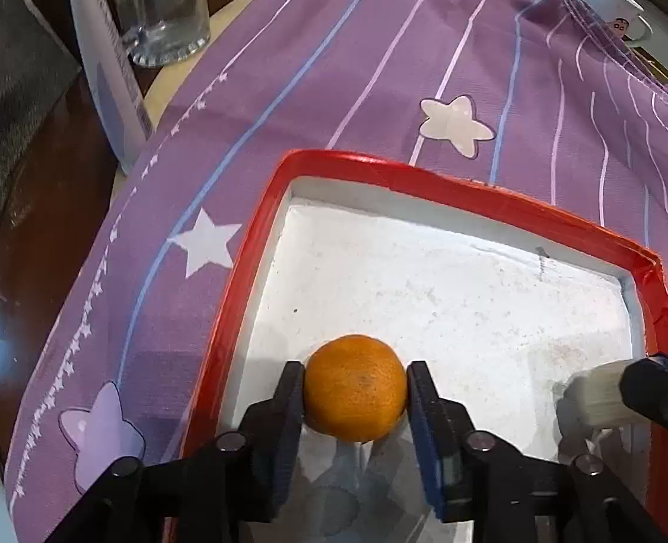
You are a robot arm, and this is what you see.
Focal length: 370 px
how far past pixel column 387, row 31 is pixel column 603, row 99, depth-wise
About 3.8 centimeters.
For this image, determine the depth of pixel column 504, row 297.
It's roughly 15.3 centimeters from the lens.
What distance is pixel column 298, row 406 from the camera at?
About 10.4 centimeters.
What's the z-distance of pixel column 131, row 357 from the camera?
Its depth is about 13.7 centimeters.
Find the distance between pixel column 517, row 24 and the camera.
Pixel column 517, row 24 sits about 25.3 centimeters away.
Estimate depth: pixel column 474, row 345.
It's about 14.2 centimeters away.
